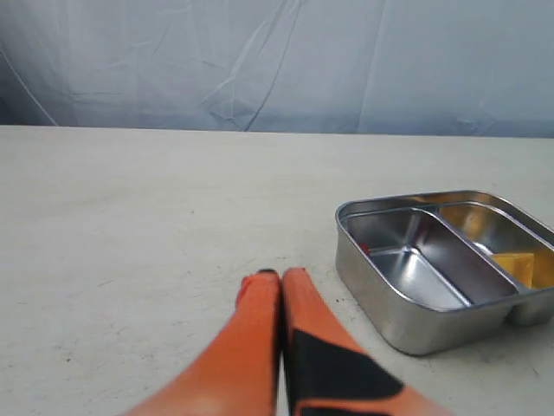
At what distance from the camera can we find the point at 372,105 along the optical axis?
0.80 m

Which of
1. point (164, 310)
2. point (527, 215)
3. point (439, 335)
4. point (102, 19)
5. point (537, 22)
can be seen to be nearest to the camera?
point (439, 335)

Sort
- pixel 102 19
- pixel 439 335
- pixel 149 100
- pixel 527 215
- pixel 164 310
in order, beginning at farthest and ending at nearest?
pixel 149 100, pixel 102 19, pixel 527 215, pixel 164 310, pixel 439 335

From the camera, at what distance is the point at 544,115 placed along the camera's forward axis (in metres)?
0.88

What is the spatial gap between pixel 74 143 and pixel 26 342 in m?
0.35

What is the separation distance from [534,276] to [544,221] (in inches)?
7.18

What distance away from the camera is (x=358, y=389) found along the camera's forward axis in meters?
0.07

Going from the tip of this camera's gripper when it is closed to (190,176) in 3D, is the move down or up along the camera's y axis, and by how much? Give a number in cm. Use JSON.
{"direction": "up", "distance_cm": 4.7}

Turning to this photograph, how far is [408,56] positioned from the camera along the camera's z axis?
2.497 ft

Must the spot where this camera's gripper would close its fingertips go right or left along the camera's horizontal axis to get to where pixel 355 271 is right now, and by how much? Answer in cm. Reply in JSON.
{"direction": "right", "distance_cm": 6.8}

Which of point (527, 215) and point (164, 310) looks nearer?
point (164, 310)

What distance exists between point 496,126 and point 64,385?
2.844 ft

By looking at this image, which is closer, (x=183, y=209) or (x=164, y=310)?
(x=164, y=310)

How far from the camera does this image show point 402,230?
45.9cm

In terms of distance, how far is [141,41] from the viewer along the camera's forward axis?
659 mm

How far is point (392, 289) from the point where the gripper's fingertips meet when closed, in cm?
22.3

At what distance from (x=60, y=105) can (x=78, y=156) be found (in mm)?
171

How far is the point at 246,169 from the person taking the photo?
59.8cm

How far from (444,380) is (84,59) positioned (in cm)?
63.3

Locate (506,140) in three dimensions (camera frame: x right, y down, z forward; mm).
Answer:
(448, -92, 834)

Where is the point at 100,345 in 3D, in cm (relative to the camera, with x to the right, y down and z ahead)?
(-13.0, 11.7, 32.0)

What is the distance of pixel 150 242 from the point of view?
1.419ft

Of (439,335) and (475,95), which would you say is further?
(475,95)

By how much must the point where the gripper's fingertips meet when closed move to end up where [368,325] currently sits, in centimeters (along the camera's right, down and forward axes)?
(7.8, 8.6, 25.0)

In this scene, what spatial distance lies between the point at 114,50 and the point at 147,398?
1.754 ft

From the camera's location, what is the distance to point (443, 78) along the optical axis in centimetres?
79.5

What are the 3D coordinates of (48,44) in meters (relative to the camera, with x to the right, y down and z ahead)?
(-0.339, -0.213, 0.640)
